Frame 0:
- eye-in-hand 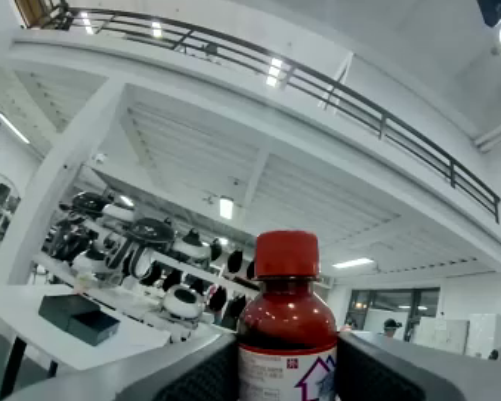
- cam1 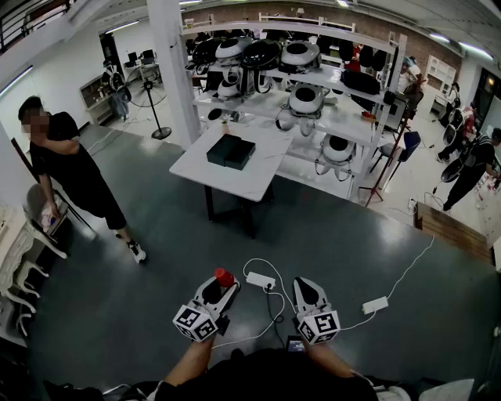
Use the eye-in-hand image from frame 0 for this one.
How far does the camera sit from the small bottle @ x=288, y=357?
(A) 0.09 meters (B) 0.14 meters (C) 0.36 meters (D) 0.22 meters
A
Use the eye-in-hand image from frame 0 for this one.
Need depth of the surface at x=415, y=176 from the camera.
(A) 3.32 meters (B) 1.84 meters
B
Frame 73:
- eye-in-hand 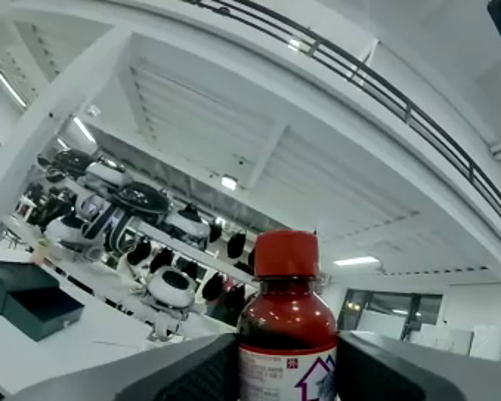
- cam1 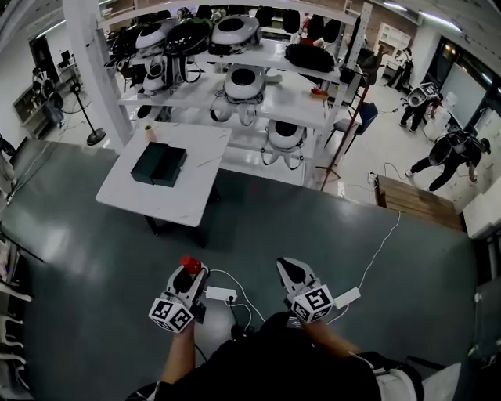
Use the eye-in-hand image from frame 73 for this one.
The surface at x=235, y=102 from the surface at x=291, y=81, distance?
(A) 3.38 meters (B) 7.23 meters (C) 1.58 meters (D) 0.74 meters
D
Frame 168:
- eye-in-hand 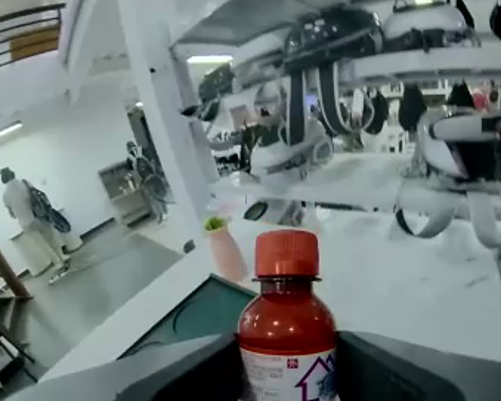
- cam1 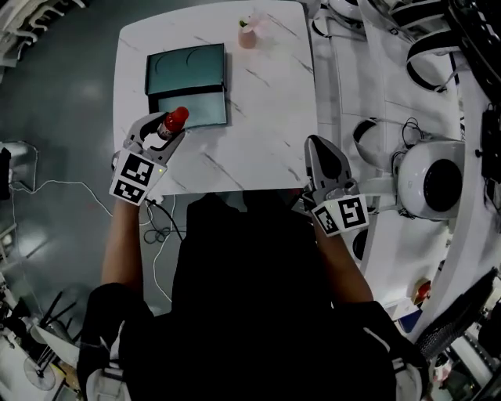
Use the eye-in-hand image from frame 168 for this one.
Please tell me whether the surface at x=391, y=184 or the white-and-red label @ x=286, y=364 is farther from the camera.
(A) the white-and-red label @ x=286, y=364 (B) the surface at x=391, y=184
B
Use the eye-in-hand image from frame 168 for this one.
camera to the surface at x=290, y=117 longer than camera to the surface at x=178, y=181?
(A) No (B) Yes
A
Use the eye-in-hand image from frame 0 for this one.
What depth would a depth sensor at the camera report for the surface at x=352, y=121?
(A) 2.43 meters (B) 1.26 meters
A
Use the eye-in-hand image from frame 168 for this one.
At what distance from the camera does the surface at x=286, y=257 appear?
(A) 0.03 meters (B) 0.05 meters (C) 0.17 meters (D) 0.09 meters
D
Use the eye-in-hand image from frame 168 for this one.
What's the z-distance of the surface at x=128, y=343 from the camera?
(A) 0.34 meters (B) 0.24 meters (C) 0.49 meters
A
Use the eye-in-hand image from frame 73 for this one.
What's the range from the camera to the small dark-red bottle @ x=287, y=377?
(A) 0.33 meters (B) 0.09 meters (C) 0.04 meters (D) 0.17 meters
B
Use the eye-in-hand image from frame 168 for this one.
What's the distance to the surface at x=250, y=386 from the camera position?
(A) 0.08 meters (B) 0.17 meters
A
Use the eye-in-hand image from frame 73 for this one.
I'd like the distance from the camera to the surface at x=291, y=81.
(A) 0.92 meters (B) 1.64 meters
B
